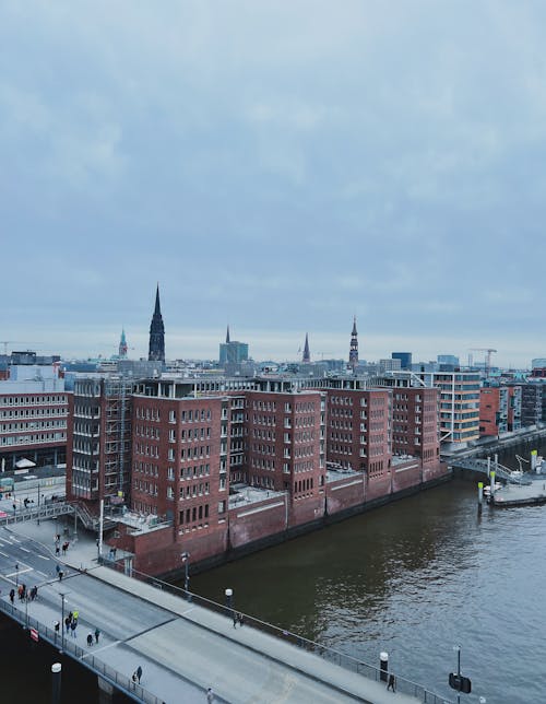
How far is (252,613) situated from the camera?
62.3 metres

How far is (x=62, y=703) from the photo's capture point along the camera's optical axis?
46.9 metres

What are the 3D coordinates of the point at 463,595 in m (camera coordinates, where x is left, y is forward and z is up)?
(-21.98, 68.38, -28.03)

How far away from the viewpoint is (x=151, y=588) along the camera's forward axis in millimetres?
59625

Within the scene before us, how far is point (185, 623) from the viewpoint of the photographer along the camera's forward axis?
5150 centimetres

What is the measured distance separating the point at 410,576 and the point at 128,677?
42.4 metres

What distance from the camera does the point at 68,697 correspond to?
47.8 metres

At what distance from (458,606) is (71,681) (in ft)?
133

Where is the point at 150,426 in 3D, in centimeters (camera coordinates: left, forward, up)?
(1608, 7756, -979)

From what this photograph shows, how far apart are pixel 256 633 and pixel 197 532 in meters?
26.9

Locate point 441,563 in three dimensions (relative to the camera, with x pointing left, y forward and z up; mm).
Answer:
(-22631, 79500, -28344)

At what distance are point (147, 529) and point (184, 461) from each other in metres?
9.23

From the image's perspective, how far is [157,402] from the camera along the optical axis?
76.8 metres

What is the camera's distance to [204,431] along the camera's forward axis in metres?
77.9

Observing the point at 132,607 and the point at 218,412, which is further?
the point at 218,412

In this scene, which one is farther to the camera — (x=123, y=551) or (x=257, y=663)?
(x=123, y=551)

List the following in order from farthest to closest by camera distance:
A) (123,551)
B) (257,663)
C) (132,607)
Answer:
(123,551) > (132,607) > (257,663)

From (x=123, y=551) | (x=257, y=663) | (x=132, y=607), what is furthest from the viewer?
(x=123, y=551)

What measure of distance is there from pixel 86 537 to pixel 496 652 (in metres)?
48.9

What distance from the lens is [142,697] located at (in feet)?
133

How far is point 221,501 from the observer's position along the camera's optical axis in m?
79.8

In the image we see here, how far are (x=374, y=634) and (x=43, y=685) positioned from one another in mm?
30570

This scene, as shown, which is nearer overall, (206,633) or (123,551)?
(206,633)
